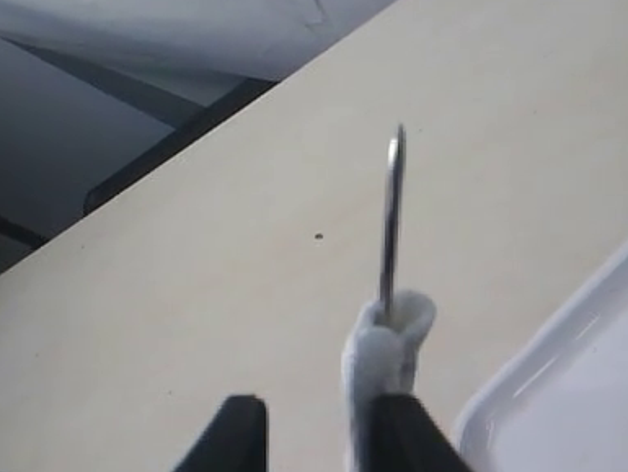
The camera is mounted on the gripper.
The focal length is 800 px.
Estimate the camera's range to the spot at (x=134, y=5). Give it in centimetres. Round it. 86 centimetres
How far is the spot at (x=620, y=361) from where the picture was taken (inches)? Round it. 14 inches
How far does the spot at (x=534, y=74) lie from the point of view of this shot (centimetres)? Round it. 48 centimetres
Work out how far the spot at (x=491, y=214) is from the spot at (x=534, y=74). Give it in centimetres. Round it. 9 centimetres
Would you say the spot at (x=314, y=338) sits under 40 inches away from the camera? yep
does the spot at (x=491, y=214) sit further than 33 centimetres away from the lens yep
